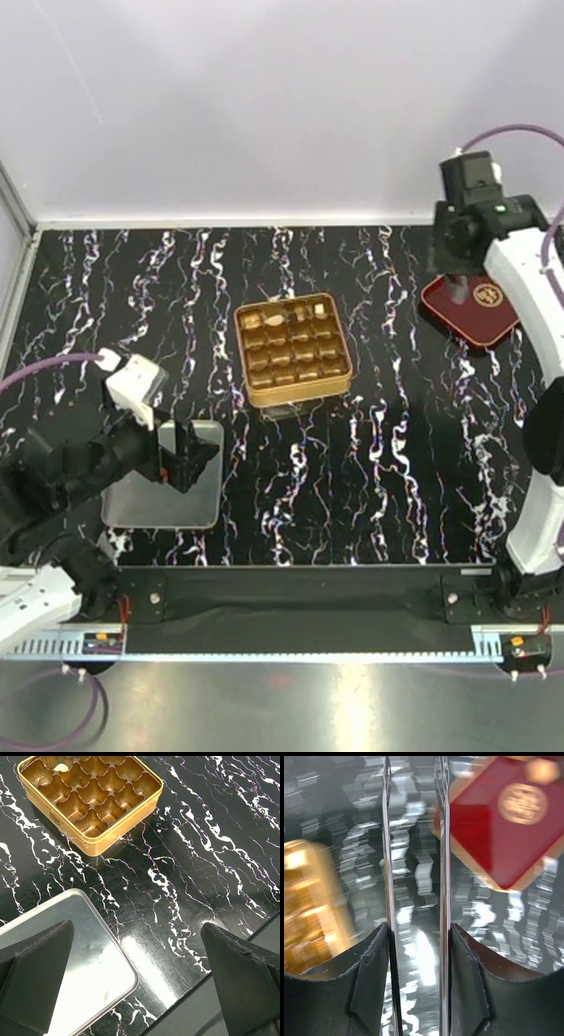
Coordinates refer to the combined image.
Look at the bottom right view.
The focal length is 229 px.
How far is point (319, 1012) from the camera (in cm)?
5.4
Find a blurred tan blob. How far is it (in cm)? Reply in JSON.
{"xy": [542, 769], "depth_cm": 33.0}
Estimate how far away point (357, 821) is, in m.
0.336
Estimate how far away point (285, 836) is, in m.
0.336
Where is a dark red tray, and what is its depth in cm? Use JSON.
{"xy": [513, 832], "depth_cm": 34.3}
